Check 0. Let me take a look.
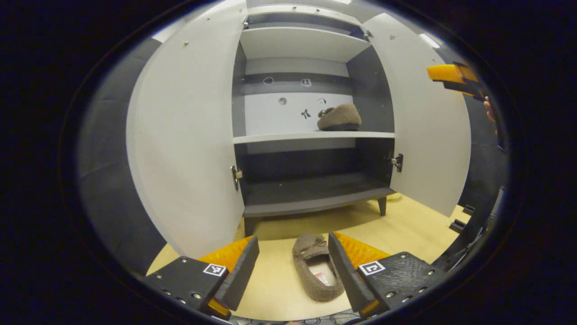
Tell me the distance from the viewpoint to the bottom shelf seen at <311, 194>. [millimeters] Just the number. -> 403
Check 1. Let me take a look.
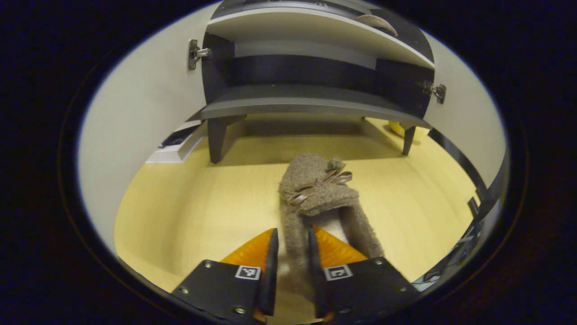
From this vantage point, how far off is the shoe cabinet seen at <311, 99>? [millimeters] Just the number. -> 208
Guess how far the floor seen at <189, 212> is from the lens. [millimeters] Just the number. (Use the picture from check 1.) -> 175
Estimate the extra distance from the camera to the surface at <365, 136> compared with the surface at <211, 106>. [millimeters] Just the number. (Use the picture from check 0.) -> 152
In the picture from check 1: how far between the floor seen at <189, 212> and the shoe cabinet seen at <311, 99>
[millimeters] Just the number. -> 280
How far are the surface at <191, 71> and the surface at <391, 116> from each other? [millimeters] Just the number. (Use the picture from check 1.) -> 330
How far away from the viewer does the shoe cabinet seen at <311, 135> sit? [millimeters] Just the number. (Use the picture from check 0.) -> 339
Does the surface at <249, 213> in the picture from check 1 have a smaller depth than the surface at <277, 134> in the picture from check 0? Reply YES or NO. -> YES
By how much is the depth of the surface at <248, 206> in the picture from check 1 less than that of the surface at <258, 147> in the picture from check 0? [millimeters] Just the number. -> 388
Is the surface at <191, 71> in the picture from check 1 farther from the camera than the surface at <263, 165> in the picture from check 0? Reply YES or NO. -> NO
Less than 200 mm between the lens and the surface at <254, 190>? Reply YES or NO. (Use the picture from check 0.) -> NO
